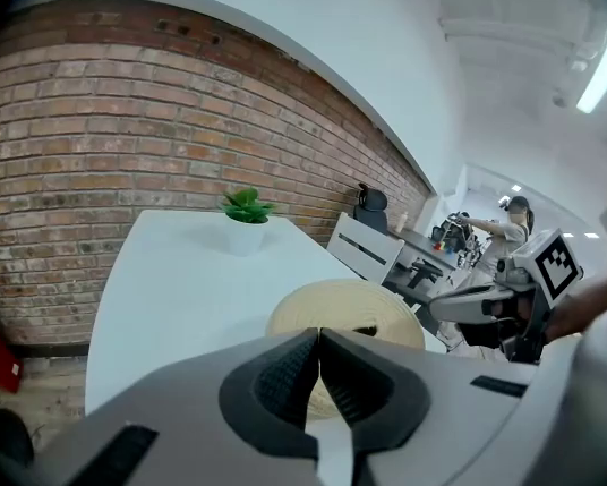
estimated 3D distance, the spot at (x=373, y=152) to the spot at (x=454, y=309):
120.5 centimetres.
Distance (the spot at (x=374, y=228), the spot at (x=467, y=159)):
310.6 centimetres.
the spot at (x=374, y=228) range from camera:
105.8 centimetres.
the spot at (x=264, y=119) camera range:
59.5 centimetres.
